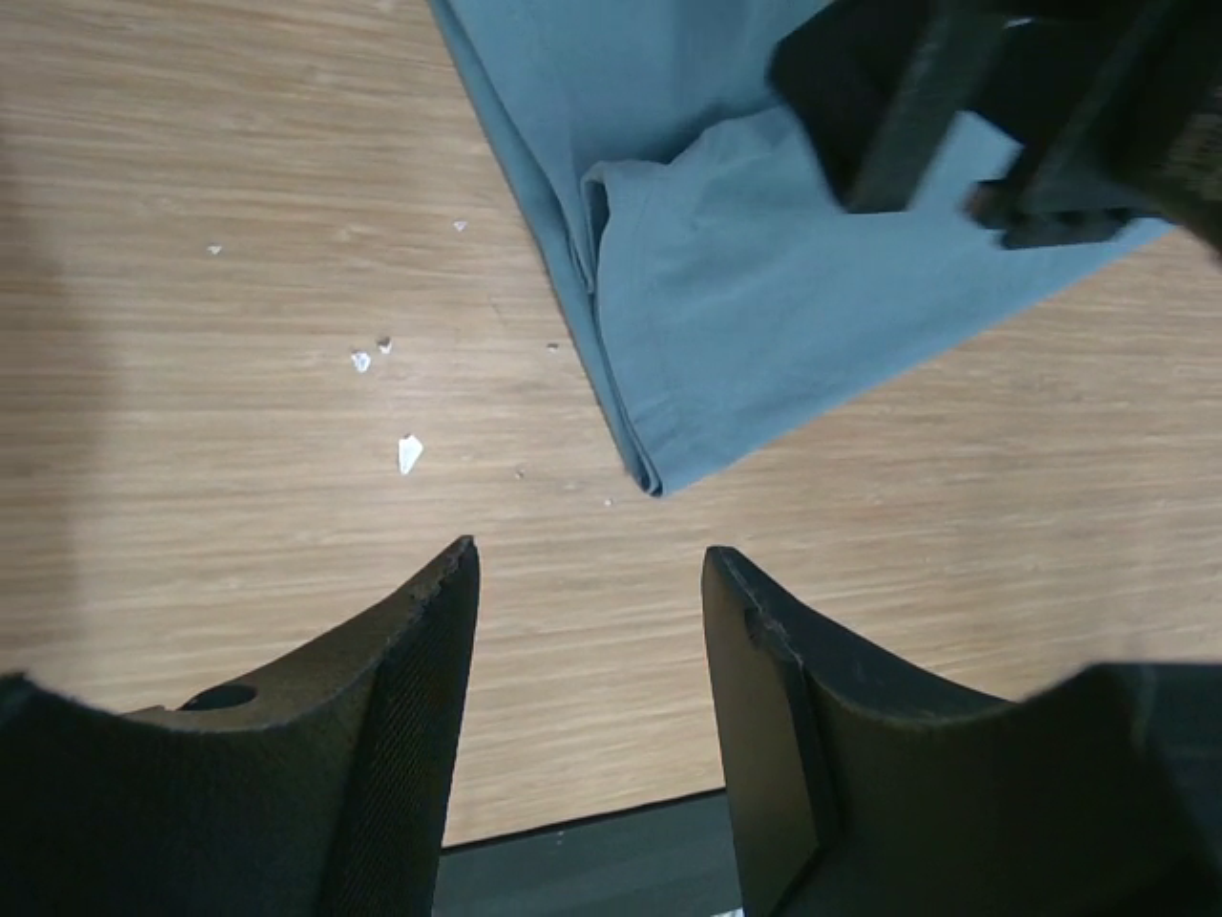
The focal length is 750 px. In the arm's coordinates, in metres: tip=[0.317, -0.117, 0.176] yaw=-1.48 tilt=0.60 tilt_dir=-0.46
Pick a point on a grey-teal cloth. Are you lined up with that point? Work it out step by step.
Grey-teal cloth: pixel (732, 306)
Going straight down, the gripper lands at: (456, 365)
Error right in the picture: about 0.115 m
Error up in the picture: about 0.018 m
Picture right, in the arm's axes = (cos(yaw), sin(yaw)) = (cos(-1.48), sin(-1.48)) = (0.091, -0.996)
Picture up, in the arm's axes = (-sin(yaw), cos(yaw)) = (0.996, 0.091)
Move = error right * picture right + error up * picture up = 0.115 * (0.091, -0.996) + 0.018 * (0.996, 0.091) = (0.028, -0.113) m
Target = tip + move = (0.317, -0.117) + (0.028, -0.113) = (0.345, -0.230) m
Length of the move = sqrt(0.028^2 + (-0.113)^2) = 0.116 m
Lined up (within 0.02 m)? 0.116 >= 0.02, so no
